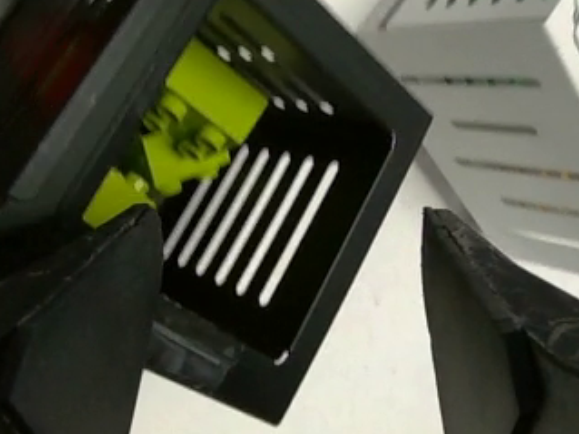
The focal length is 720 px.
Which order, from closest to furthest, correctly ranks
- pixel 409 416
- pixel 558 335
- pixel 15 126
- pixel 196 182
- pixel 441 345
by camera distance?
1. pixel 558 335
2. pixel 441 345
3. pixel 15 126
4. pixel 196 182
5. pixel 409 416

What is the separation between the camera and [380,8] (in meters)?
0.367

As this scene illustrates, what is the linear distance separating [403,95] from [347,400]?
242 millimetres

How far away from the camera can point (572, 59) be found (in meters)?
0.270

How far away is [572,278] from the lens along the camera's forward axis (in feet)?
1.764

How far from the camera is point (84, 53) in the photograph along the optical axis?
16.6 cm

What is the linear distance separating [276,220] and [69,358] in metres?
0.142

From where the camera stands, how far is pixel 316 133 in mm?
243

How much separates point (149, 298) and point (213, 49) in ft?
0.348

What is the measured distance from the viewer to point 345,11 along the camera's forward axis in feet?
1.194

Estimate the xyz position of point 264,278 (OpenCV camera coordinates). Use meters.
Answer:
(-0.008, 0.019, 0.227)

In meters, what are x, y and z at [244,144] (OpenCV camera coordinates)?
(-0.017, -0.028, 0.273)

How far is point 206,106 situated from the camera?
0.744 feet

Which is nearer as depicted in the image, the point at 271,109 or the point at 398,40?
the point at 271,109

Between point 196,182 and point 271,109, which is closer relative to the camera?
point 271,109

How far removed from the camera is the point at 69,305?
99 millimetres

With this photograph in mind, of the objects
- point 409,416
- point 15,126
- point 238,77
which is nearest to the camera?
point 15,126

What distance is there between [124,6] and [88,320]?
88 millimetres

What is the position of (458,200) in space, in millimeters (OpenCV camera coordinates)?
(106, -11, 443)

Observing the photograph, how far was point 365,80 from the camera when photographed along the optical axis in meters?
0.207

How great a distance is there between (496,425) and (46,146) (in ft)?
0.358

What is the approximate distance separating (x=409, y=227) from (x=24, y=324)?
1.145ft

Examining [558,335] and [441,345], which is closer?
[558,335]
